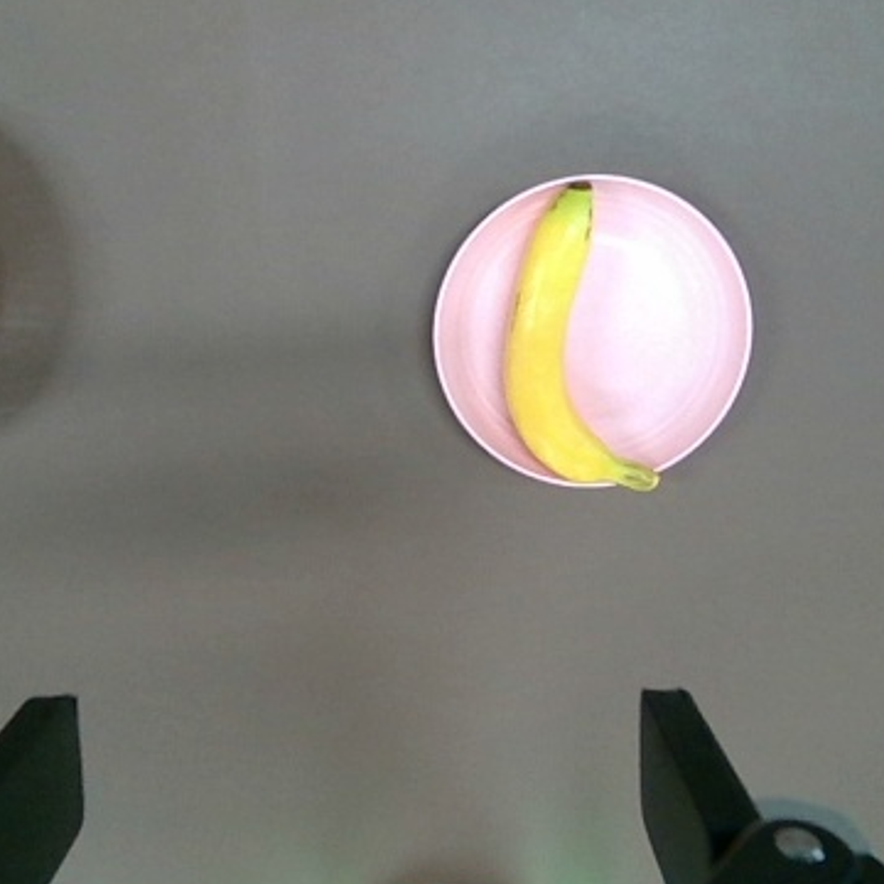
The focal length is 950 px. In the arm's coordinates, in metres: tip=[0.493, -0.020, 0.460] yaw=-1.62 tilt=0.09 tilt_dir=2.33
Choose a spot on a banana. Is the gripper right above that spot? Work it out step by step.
Banana: at (546, 342)
Spot straight below the gripper: (443, 329)
Error right in the image ≈ 0.063 m
Error up in the image ≈ -0.006 m
Image right, in the arm's axes = (cos(yaw), sin(yaw)) = (cos(-1.62), sin(-1.62)) = (-0.049, -0.999)
Image up, in the arm's axes = (-sin(yaw), cos(yaw)) = (0.999, -0.049)
Move = error right * image right + error up * image up = 0.063 * (-0.049, -0.999) + (-0.006) * (0.999, -0.049) = (-0.009, -0.063) m
New position = tip + move = (0.493, -0.020) + (-0.009, -0.063) = (0.484, -0.083) m
Distance to move = sqrt((-0.009)^2 + (-0.063)^2) = 0.064 m
Lined up (within 0.02 m)? 0.064 >= 0.02, so no
